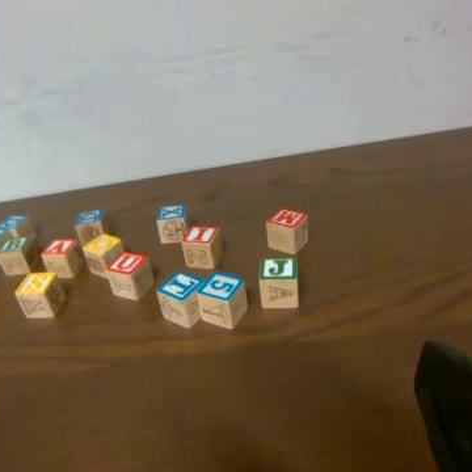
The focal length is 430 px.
**If I tell someone standing where the camera is to look right of the butterfly cube at (177, 290) to find the yellow-faced cube at (41, 295), is that correct advice?**
no

**Suppose the butterfly cube at (177, 290) gets carried past the yellow-faced cube at (41, 295) to its far side. Would it go left or right across the image?**
left

